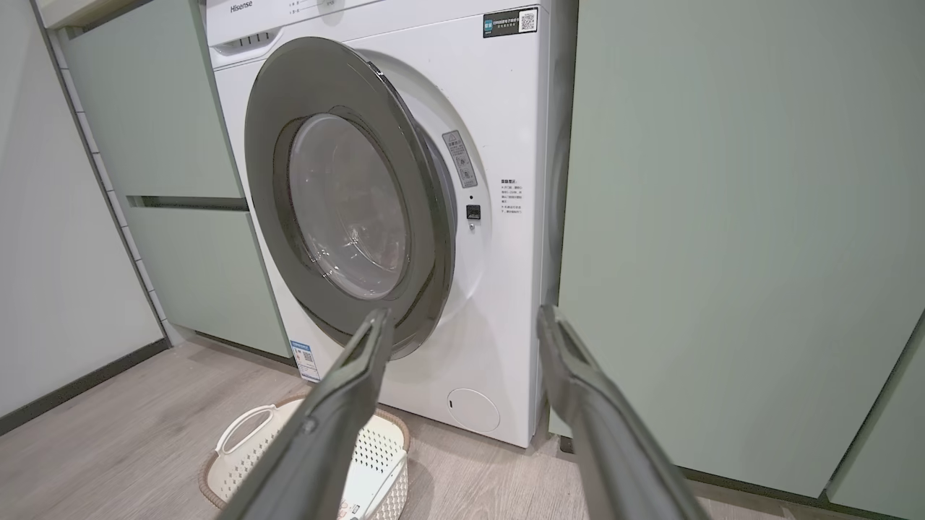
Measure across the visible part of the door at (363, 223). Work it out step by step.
Actual size ≈ 49.9 cm
Edge pixels: (287, 43), (416, 348)
Size in the image = √((416 - 287)² + (348 - 43)²) = 331 px
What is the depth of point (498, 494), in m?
0.62
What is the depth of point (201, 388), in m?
0.94
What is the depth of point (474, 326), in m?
0.61
